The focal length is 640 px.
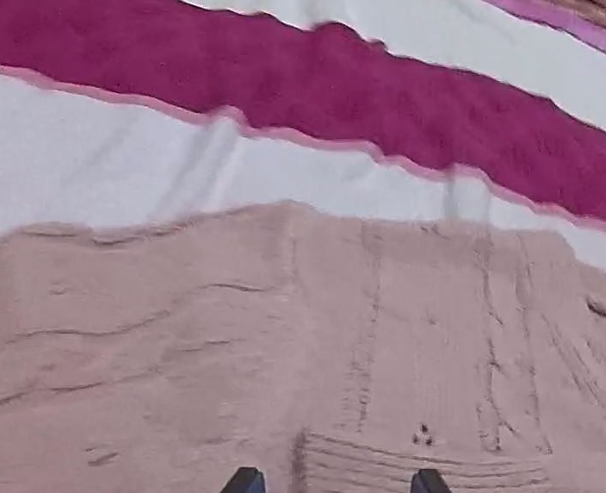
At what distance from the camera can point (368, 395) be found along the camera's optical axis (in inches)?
8.32

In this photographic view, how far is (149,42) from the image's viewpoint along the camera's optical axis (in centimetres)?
41.9

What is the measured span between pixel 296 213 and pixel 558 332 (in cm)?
12.2

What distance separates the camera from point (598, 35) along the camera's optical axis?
0.774m

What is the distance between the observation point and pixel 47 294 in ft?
0.692

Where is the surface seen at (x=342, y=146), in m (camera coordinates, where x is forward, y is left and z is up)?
(0.352, -0.021, 0.055)

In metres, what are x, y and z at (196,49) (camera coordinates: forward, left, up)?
(0.422, 0.072, 0.135)

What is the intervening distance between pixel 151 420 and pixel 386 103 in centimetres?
28.5

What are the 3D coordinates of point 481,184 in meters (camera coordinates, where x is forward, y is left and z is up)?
(0.347, -0.098, 0.036)

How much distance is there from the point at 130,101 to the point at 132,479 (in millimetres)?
236

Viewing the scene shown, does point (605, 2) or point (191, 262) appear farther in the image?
point (605, 2)

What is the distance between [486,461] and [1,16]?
42.6cm

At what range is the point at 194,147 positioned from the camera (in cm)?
32.0

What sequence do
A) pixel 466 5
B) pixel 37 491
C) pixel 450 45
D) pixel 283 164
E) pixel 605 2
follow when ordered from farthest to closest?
pixel 605 2 → pixel 466 5 → pixel 450 45 → pixel 283 164 → pixel 37 491

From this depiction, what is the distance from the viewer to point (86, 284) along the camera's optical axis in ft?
0.722

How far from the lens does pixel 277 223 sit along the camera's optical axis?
0.859 ft

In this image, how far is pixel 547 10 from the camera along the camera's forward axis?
0.791m

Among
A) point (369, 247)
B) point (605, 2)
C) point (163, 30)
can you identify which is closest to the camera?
point (369, 247)

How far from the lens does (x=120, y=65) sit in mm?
380

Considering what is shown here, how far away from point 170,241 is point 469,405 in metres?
0.128

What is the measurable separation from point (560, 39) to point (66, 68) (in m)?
0.570

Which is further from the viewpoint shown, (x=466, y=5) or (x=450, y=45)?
(x=466, y=5)

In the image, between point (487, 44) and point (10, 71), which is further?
point (487, 44)
